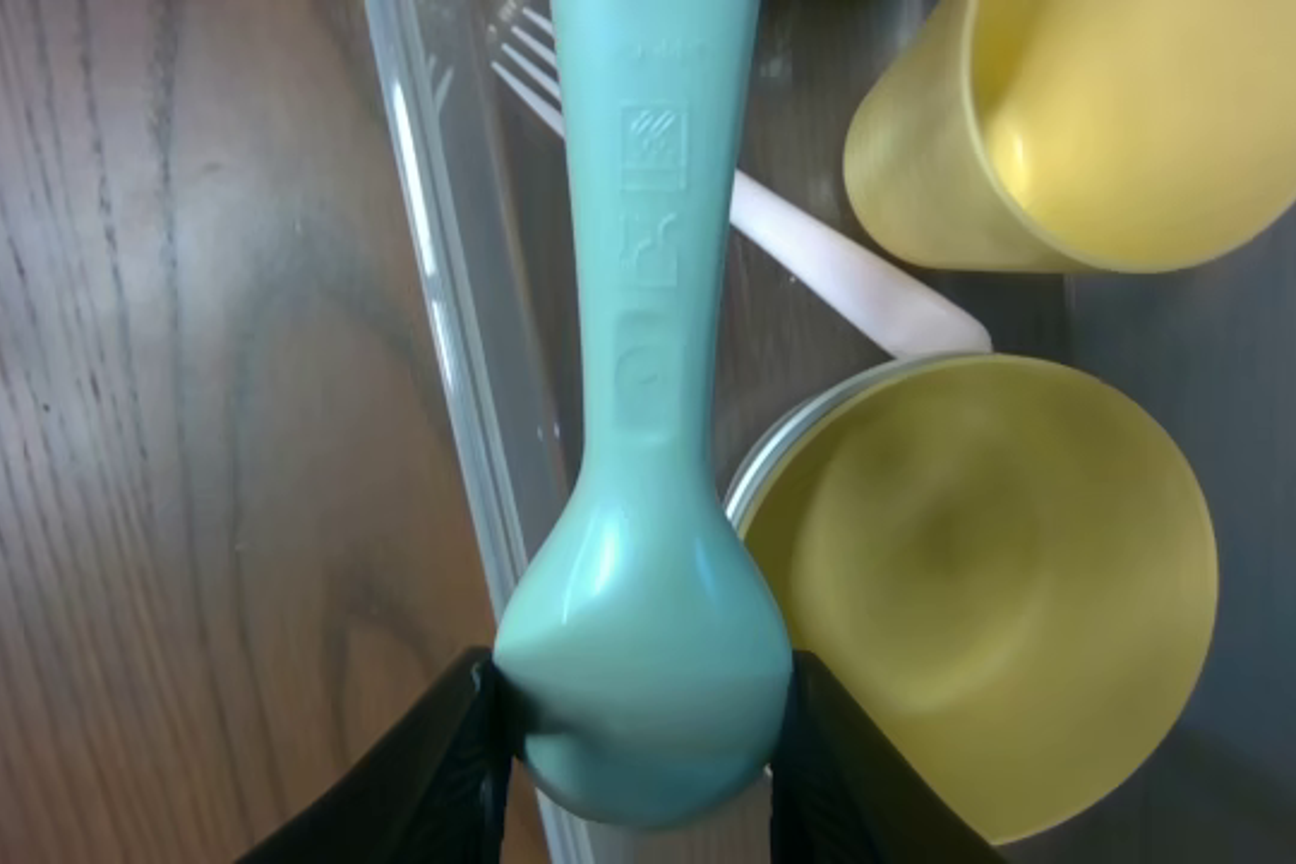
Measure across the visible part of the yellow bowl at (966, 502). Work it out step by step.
Physical size: about 11.3 cm
Opposite edges: (835, 388), (1165, 730)
Size in the image = sqrt((1165 - 835)^2 + (730 - 388)^2) = 475 px
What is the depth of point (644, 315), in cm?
7.3
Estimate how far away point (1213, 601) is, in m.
0.179
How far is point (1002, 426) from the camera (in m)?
0.202
